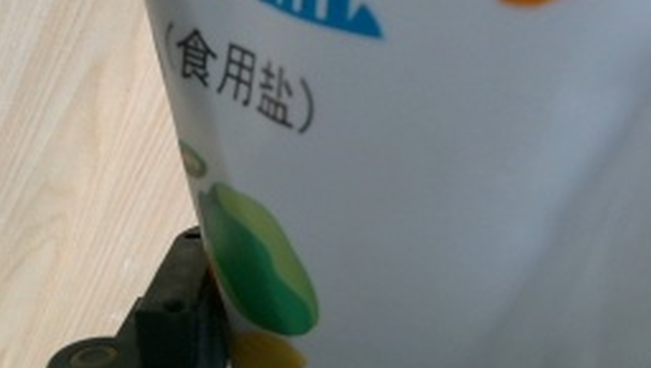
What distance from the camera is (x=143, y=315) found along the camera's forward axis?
0.074m

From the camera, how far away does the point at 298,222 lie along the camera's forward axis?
0.066m

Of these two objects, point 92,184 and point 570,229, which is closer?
point 570,229

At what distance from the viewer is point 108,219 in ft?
0.924

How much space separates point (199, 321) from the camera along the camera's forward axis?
0.078m

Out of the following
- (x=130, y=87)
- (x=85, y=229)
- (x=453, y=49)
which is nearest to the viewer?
(x=453, y=49)

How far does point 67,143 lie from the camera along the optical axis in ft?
0.759

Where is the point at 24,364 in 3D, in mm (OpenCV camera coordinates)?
(-163, 97, 280)

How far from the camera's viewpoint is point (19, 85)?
0.651ft

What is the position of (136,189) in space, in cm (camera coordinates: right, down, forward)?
(-10.1, 0.3, 28.9)

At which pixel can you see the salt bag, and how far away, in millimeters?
(517,204), 56 millimeters

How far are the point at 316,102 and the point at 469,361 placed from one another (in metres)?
0.035

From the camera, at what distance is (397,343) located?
0.223 ft

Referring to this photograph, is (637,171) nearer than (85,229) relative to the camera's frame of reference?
Yes

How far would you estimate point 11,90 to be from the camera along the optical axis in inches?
7.73

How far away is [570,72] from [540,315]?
1.06 inches

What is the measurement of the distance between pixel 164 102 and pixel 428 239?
235 millimetres
